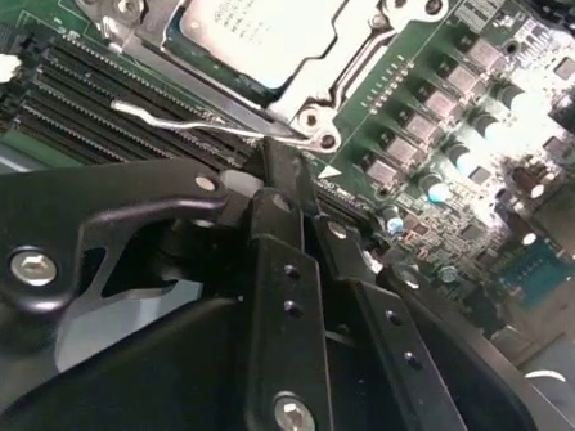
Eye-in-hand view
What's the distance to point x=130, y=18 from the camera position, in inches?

6.0 inches

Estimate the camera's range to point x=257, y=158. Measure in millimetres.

148 millimetres

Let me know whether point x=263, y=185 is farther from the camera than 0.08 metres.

Yes

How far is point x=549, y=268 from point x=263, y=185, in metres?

0.148 metres

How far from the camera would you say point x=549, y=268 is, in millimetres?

223 millimetres

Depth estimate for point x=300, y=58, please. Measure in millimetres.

164 millimetres

